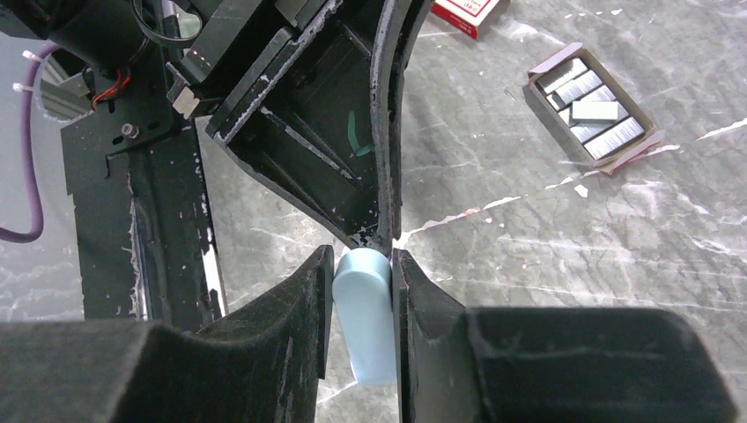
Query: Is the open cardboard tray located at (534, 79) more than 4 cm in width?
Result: yes
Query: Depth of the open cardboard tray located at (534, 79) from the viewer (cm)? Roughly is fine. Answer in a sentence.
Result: The distance between the lens and the open cardboard tray located at (534, 79) is 25 cm.
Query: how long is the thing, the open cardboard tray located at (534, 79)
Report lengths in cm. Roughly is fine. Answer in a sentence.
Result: The span of the open cardboard tray located at (534, 79) along its longest direction is 8 cm.
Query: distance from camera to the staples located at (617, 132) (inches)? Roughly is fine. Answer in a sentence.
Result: Along the camera's viewing axis, the staples located at (617, 132) is 9 in out.
